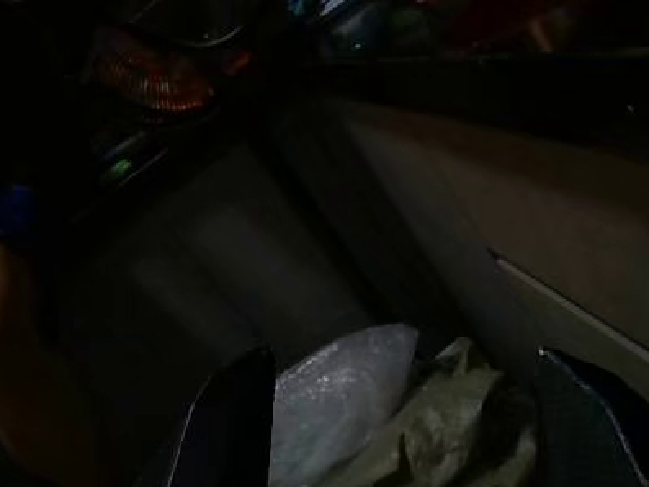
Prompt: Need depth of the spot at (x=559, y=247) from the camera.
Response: The spot at (x=559, y=247) sits about 439 mm away.

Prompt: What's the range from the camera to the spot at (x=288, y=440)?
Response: 942 mm from the camera.

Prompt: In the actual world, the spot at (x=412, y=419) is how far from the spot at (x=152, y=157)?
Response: About 516 mm.

